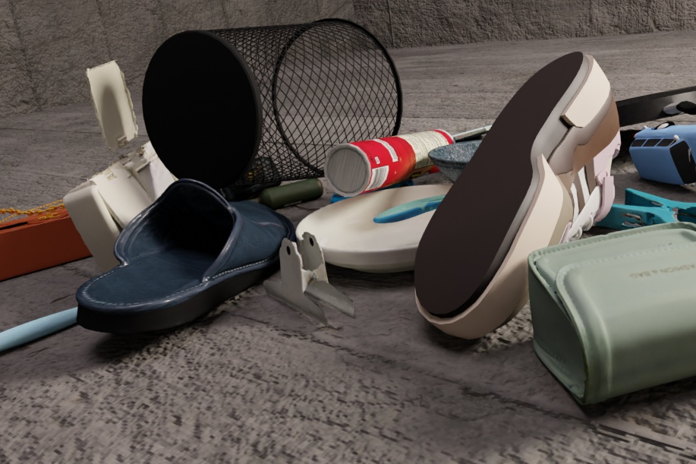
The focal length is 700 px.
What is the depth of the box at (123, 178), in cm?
63.7
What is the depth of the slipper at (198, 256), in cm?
58.2
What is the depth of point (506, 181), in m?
0.485
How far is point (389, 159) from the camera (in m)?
0.715
